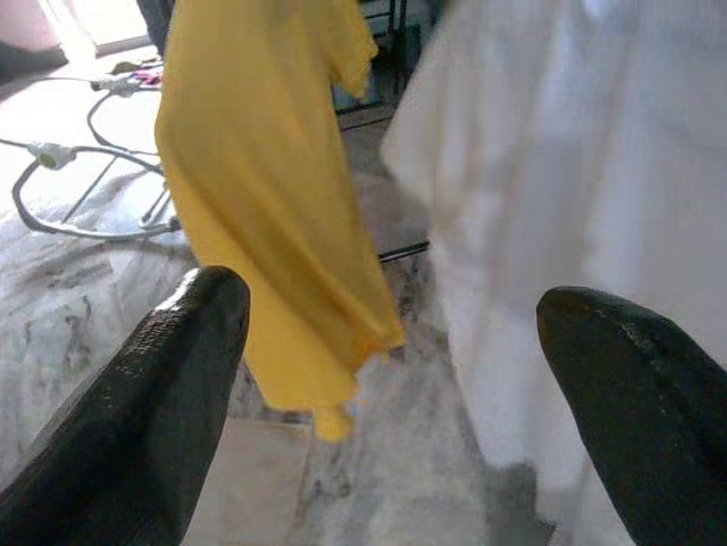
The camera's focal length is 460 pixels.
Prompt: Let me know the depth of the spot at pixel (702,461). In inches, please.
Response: 2.3 inches

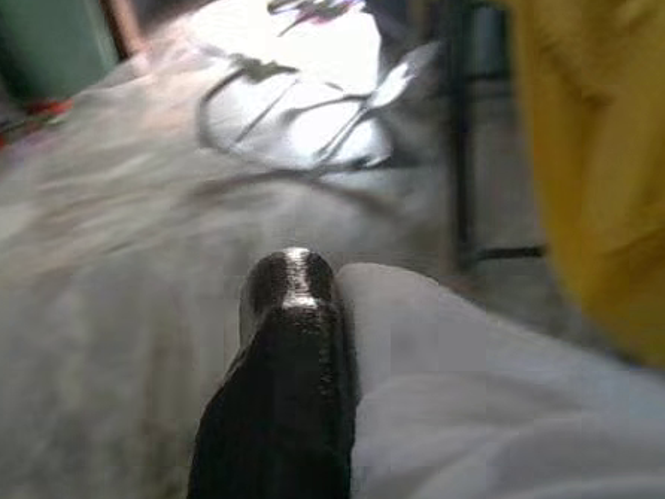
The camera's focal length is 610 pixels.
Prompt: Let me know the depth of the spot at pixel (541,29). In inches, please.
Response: 24.1 inches

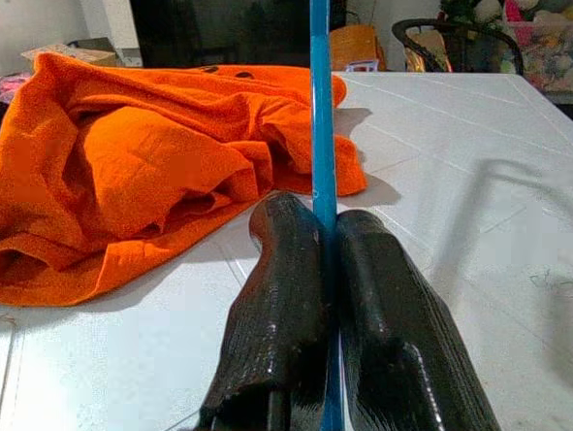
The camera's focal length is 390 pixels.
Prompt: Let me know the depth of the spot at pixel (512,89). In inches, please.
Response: 22.3 inches

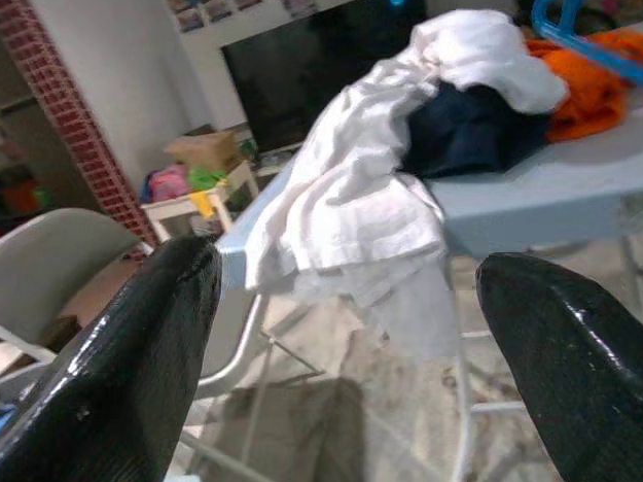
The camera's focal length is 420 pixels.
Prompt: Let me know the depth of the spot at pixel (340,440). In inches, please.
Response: 40.6 inches

